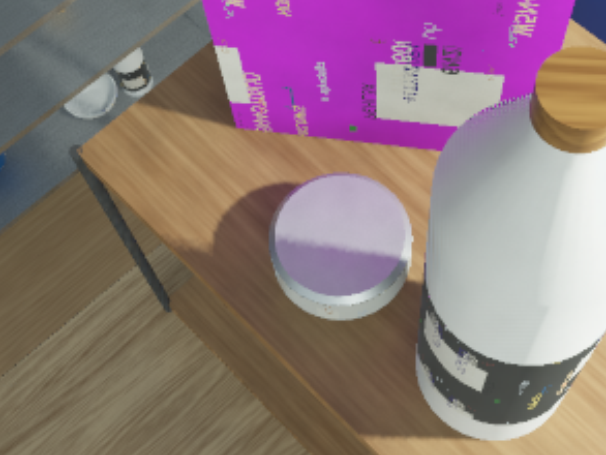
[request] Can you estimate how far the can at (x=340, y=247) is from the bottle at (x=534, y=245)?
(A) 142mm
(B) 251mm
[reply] B
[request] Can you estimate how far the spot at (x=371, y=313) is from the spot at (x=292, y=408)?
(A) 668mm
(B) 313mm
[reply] B
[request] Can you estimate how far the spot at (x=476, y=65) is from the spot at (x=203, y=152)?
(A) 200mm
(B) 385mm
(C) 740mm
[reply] A
